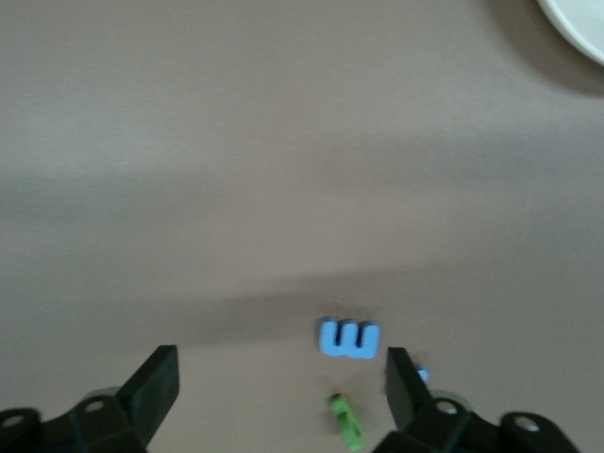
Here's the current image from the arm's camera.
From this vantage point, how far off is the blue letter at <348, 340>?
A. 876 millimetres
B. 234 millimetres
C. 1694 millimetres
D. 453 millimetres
B
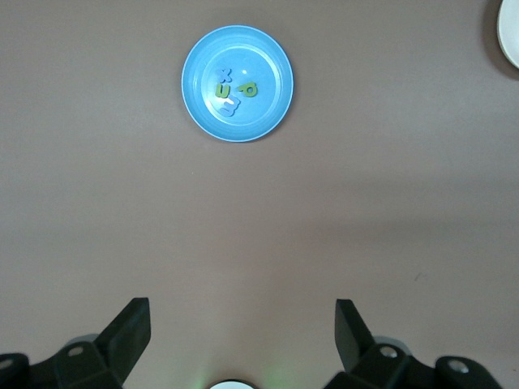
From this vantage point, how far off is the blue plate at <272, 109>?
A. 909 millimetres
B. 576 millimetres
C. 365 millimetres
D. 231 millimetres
B
